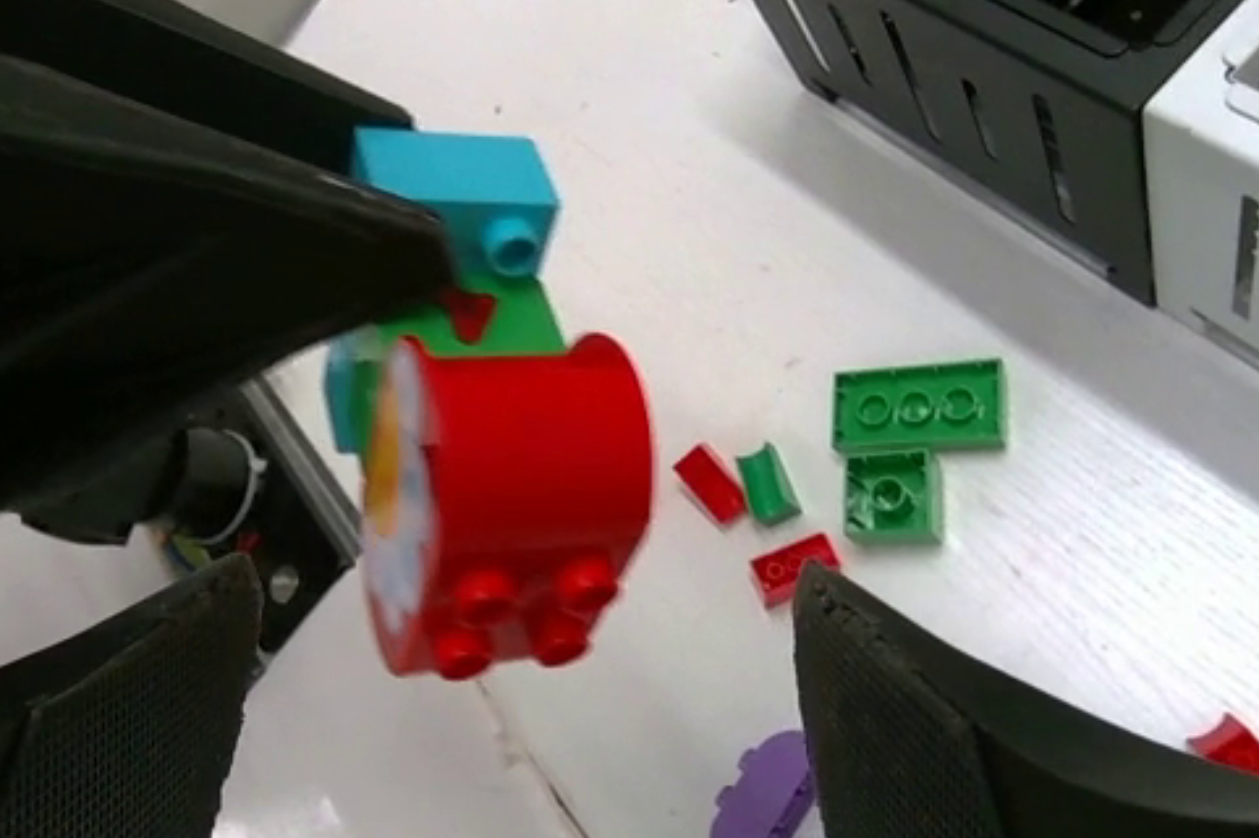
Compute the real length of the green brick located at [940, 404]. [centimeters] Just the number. 6.4
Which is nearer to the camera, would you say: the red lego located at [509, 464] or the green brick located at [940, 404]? red lego
